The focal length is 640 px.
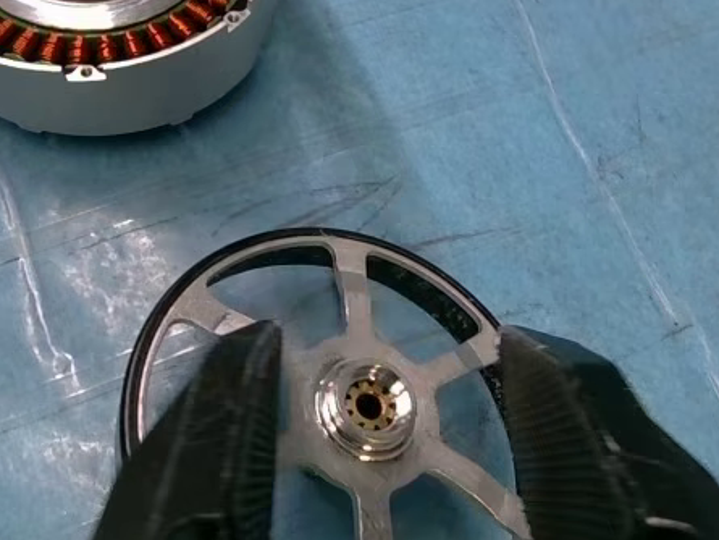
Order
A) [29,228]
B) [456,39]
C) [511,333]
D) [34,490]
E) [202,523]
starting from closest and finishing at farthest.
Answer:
[202,523] < [511,333] < [34,490] < [29,228] < [456,39]

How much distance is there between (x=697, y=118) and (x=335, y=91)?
109 millimetres

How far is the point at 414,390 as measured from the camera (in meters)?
0.13

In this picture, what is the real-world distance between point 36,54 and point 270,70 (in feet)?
0.20

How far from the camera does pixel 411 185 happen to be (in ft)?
0.56

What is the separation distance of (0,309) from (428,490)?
0.339ft

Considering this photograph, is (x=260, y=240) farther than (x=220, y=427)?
Yes

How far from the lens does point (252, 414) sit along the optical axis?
0.236 feet

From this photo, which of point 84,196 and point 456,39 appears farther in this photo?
point 456,39

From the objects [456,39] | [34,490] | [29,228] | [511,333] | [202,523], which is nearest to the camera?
[202,523]

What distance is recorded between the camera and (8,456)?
0.419 feet

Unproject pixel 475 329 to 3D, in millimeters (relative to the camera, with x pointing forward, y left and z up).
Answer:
(135, -24, -13)

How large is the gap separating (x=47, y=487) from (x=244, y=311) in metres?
0.06

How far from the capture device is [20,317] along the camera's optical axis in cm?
13.9

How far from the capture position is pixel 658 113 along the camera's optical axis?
19.5 cm

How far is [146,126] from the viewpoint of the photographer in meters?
0.15

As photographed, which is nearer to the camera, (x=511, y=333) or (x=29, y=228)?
(x=511, y=333)

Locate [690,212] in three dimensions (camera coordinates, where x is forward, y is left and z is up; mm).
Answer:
(183, -92, 16)

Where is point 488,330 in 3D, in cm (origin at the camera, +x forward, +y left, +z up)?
(13.4, -2.7, -1.3)

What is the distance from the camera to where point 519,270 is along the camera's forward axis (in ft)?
0.54

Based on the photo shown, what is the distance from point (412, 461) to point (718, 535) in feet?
0.23

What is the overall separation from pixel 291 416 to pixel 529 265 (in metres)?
0.07

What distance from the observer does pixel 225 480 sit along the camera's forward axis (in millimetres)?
63
